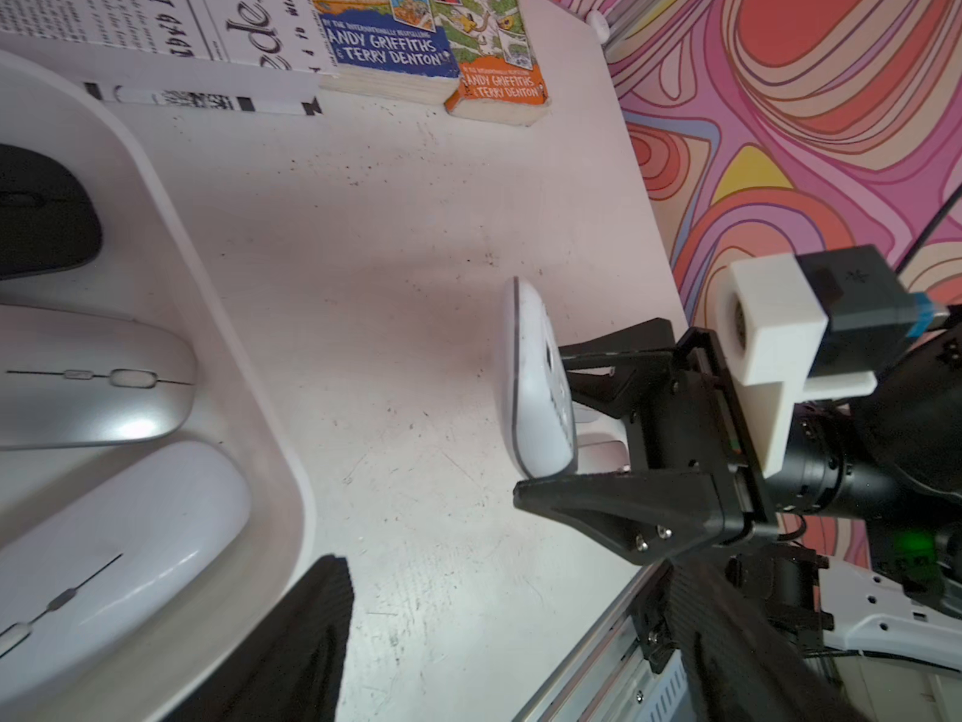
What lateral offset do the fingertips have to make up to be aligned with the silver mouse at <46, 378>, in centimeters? left by 20.2 cm
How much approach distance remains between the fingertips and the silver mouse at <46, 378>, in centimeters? 8.6 cm
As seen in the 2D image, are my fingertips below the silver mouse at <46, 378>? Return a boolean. true
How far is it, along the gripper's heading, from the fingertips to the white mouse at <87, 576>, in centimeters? 4.9 cm
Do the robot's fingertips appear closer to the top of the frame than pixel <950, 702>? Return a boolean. true
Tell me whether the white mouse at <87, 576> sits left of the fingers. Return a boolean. true
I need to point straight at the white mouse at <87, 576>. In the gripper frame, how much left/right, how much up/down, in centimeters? left by 18.2 cm, then down by 6.7 cm
